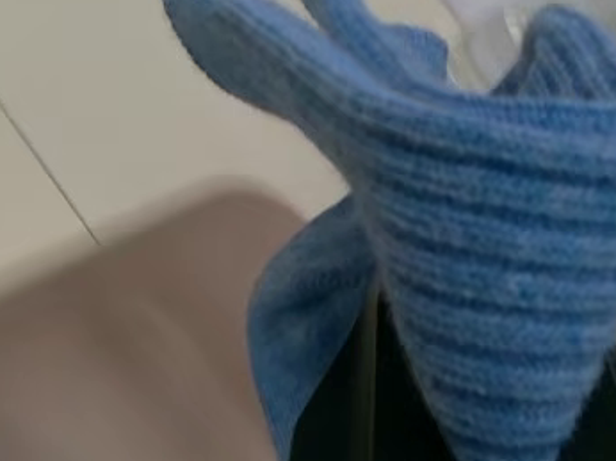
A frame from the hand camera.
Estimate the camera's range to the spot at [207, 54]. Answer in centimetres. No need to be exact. 8 centimetres
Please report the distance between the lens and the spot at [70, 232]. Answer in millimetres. 313 millimetres
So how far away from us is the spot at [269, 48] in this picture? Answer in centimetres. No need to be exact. 6 centimetres
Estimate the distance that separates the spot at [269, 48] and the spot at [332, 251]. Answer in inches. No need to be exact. 2 inches
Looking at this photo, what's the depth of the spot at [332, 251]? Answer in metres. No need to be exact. 0.11 metres
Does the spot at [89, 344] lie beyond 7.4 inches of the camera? yes
